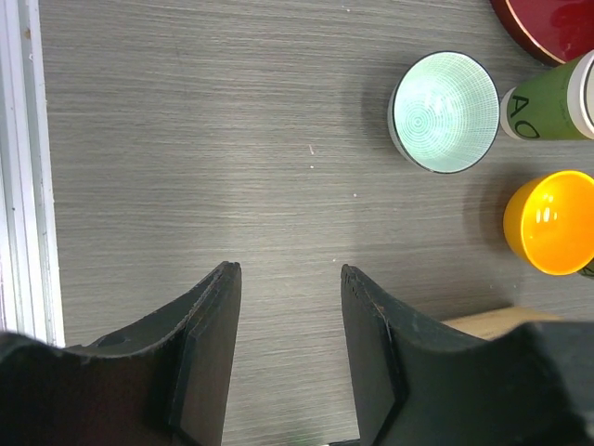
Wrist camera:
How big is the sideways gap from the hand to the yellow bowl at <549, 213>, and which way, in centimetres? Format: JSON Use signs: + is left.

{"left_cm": -29.7}

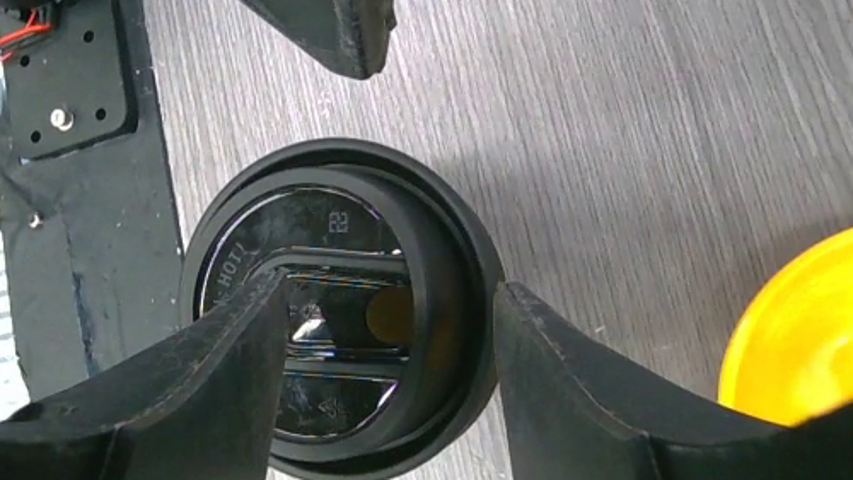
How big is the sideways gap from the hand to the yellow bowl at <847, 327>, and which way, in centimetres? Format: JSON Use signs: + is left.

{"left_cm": -14.6}

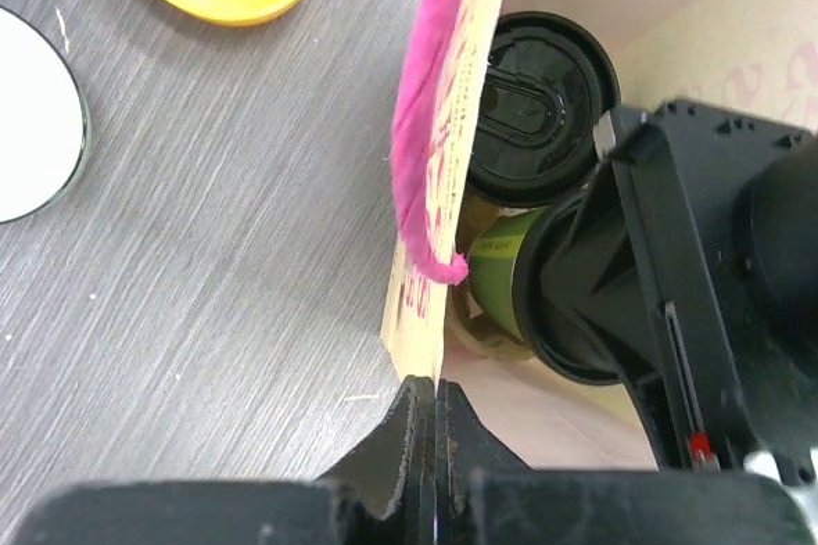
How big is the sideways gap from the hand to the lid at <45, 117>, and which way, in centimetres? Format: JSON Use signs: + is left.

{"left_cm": 20.4}

